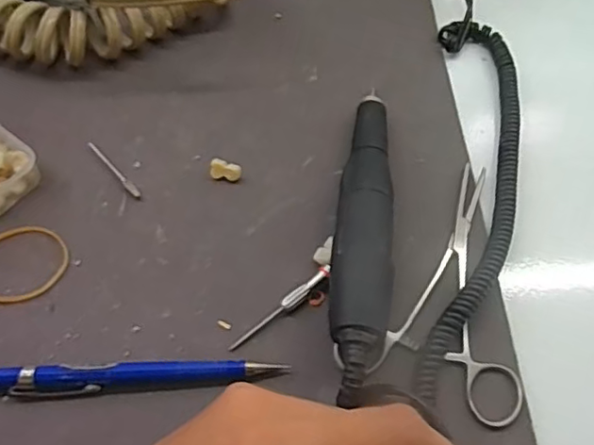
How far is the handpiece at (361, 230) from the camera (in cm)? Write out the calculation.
Edges: (375, 93), (352, 407)
True size across the view ≈ 15.3 cm
Apparent size = √((375 - 352)² + (407 - 93)²) = 315 px
Focal length ≈ 590 px
Depth = focal length · true size / apparent size = 590 · 15.3 / 315 = 28.7 cm
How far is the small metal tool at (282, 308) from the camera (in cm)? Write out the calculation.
Edges: (230, 351), (330, 268)
True size across the view ≈ 6.1 cm
Apparent size = √((330 - 230)² + (351 - 268)²) = 130 px
Depth = focal length · true size / apparent size = 590 · 6.1 / 130 = 27.7 cm
